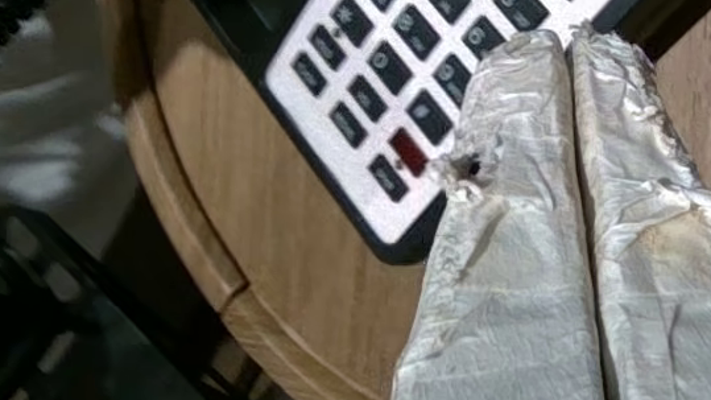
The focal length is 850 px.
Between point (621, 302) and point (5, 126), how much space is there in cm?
57.6

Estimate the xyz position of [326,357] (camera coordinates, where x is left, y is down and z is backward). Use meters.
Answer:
(0.009, 0.056, -0.320)

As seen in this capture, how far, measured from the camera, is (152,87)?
0.37 m

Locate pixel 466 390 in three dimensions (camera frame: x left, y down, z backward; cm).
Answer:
(-0.9, 1.5, -7.0)

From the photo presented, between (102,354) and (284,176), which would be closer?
(284,176)

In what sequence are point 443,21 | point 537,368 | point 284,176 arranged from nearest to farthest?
point 537,368, point 443,21, point 284,176

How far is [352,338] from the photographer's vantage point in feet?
1.01

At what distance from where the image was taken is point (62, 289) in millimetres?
573

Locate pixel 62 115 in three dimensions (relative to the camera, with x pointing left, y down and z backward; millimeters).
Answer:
(195, -59, -609)

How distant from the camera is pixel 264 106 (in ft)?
1.06

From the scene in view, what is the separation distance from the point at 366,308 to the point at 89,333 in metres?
0.31

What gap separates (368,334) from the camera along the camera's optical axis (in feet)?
0.99

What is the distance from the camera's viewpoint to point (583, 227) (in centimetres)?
8.2

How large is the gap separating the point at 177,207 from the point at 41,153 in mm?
302

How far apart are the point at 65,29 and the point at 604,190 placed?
0.54 meters

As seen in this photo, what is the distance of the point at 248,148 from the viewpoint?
0.33 m

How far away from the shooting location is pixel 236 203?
33.9cm

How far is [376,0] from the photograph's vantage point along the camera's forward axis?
0.25m

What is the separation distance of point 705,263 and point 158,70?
0.32m

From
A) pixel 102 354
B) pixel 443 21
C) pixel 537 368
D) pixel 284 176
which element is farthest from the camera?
pixel 102 354

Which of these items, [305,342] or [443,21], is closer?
[443,21]

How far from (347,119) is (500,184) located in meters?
0.19
